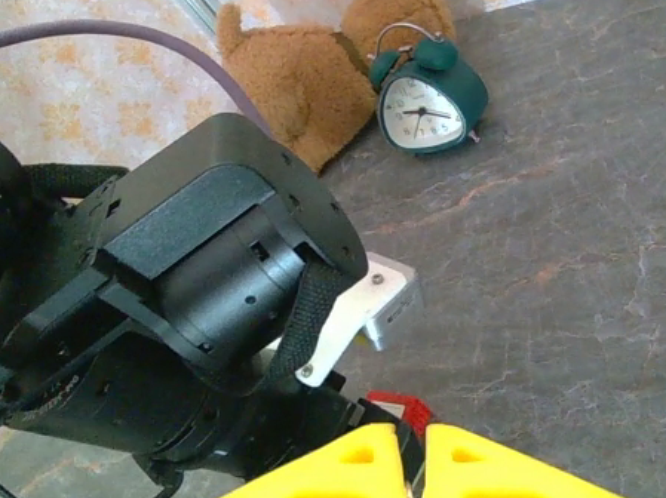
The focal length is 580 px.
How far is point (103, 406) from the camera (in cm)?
18.8
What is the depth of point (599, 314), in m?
0.34
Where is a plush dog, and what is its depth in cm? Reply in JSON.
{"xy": [301, 71], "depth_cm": 55.0}
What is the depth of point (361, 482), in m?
0.07
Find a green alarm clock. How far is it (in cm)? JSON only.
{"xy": [433, 97], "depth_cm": 48.4}
